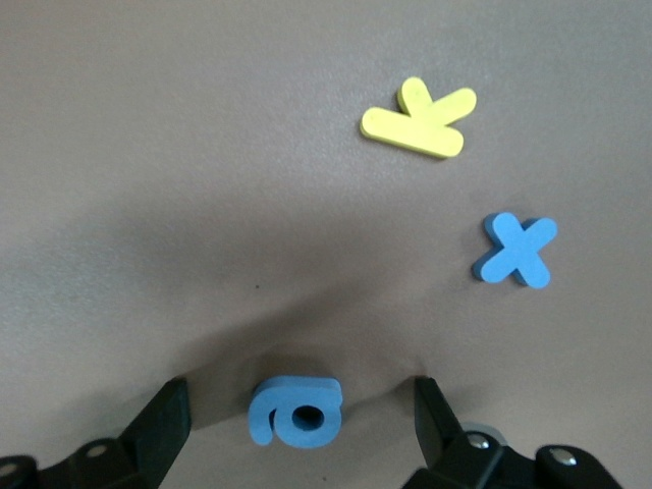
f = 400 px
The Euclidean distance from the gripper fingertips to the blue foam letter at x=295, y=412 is 2.0 cm.
